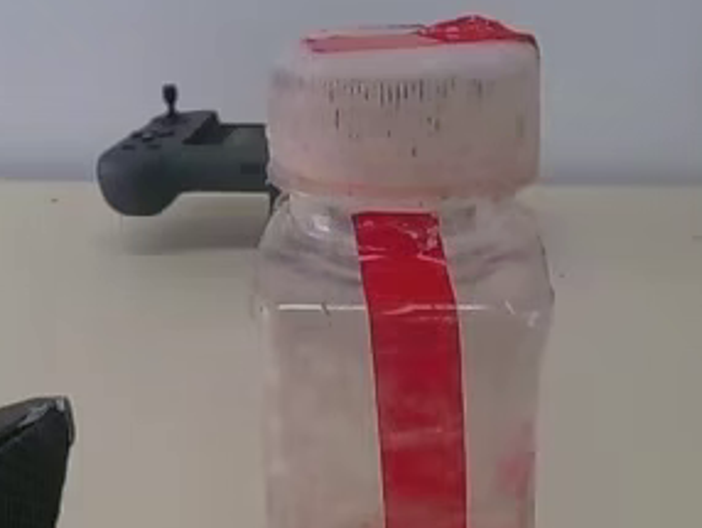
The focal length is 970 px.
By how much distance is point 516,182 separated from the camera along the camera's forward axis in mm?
135

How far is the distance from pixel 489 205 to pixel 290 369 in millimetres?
35

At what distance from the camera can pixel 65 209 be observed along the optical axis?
0.578 meters

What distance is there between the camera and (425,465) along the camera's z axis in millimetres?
133

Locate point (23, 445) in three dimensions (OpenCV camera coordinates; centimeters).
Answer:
(-3.0, 1.7, 8.6)

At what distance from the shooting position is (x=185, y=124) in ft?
1.744

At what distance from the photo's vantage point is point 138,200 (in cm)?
49.5

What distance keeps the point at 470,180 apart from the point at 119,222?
1.488ft

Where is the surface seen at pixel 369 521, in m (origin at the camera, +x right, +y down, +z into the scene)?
(0.003, 0.037, 0.137)

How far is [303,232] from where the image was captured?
5.22 inches

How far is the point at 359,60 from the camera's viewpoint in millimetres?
127

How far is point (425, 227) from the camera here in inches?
5.15

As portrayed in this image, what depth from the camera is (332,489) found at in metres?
0.136

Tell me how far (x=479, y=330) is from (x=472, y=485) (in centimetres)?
2.3

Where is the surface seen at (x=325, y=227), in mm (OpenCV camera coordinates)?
(-4, -5, 132)

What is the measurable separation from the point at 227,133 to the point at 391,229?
422 millimetres
